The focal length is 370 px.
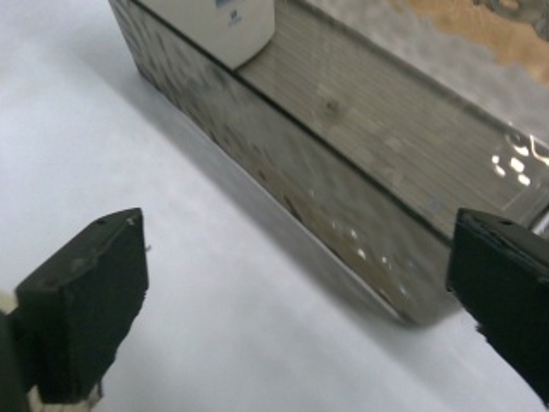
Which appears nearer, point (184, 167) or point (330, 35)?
point (184, 167)

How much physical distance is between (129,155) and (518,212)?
235 millimetres

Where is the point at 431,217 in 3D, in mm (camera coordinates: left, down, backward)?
(-88, 6, -211)

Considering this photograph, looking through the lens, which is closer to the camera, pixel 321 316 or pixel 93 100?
pixel 321 316

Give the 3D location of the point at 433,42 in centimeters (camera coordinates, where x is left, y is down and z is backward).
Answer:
(-10.5, -10.9, -24.8)

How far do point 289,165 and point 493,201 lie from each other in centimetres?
12.8

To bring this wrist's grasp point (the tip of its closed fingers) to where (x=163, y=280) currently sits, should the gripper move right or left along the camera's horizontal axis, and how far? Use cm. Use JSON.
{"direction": "left", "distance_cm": 6.5}

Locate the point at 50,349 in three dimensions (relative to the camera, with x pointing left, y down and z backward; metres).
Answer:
(0.039, 0.025, -0.064)

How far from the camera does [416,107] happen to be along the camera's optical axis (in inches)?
9.88

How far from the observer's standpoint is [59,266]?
6.8cm

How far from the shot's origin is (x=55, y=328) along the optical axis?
0.063m

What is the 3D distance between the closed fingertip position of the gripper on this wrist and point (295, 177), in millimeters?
65

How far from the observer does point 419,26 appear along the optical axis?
249 millimetres

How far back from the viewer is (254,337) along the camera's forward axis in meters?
0.182

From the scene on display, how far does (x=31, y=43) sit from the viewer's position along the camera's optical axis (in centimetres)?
29.0

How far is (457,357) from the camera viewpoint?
177 millimetres

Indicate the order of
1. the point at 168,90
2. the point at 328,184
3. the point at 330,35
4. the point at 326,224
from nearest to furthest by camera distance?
the point at 328,184 < the point at 326,224 < the point at 168,90 < the point at 330,35

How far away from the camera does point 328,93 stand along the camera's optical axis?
0.257 metres

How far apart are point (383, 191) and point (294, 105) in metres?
0.140

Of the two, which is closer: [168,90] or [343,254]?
[343,254]

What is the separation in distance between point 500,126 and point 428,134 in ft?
0.155

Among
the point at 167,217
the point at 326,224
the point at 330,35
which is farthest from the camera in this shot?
the point at 330,35

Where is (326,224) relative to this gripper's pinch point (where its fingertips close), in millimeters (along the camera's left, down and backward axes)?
(-19, 2, -68)

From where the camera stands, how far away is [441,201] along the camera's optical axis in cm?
21.6

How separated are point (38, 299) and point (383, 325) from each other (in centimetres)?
16.0

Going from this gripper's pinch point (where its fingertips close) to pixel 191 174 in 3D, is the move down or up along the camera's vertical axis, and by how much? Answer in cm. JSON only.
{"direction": "up", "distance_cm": 2.6}

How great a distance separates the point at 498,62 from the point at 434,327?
0.524 feet
